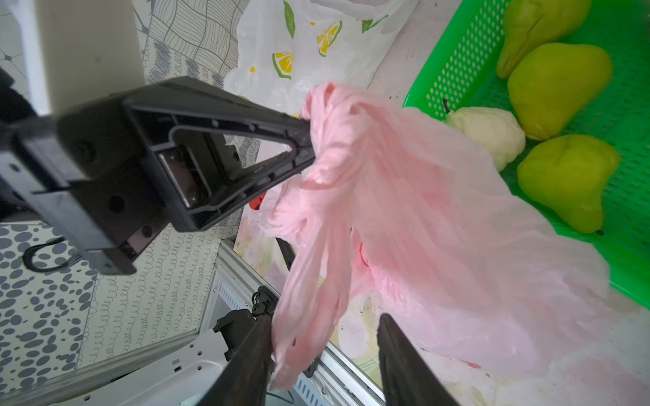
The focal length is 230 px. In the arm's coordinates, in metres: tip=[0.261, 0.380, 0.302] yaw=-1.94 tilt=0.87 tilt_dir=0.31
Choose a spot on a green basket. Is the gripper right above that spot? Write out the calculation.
Green basket: pixel (457, 76)
Where the gripper would land: (323, 328)
Offset right in the picture ≈ 0.042 m
Offset up in the picture ≈ 0.225 m
Picture right, in the arm's axes = (cos(yaw), sin(yaw)) = (cos(-1.94), sin(-1.94)) = (-0.361, -0.933)
Picture up, in the arm's axes = (-sin(yaw), cos(yaw)) = (0.933, -0.361)
Move = offset right × picture right + offset up × picture up = 0.042 × (-0.361, -0.933) + 0.225 × (0.933, -0.361) = (0.195, -0.120) m
Goal = tip + move = (0.261, 0.380) + (0.195, -0.120) = (0.456, 0.260) m
Distance to move = √(0.195² + (-0.120)²) = 0.229 m
Lined up (within 0.02 m)? 0.229 ≥ 0.02, so no
